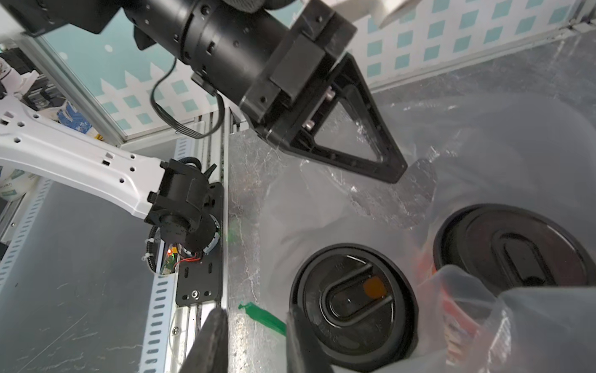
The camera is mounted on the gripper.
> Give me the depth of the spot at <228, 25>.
15.8 cm
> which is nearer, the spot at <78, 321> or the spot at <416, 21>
the spot at <78, 321>
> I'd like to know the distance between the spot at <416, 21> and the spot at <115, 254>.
70.4 cm
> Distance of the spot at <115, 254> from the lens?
47.3 cm
